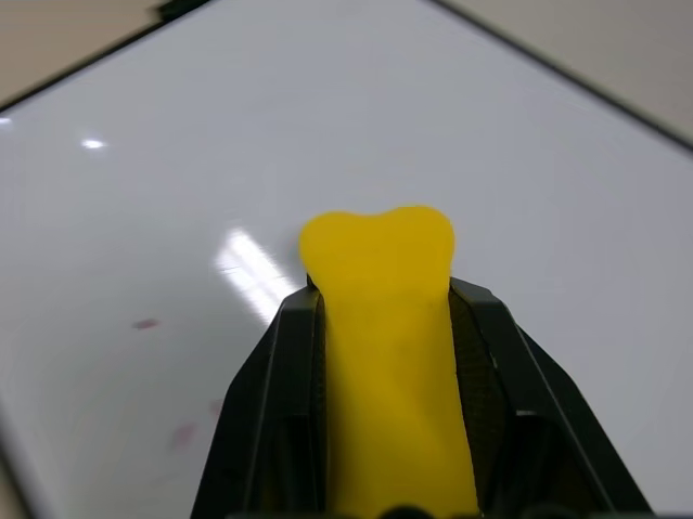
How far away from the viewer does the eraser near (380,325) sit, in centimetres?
About 8.9 cm.
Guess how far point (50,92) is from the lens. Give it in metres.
About 0.151 m.
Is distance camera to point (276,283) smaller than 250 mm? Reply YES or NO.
YES.
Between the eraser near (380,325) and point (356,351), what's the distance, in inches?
About 0.3 in.
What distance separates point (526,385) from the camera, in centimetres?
About 6.5 cm.
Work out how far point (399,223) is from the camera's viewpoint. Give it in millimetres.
About 101 mm.
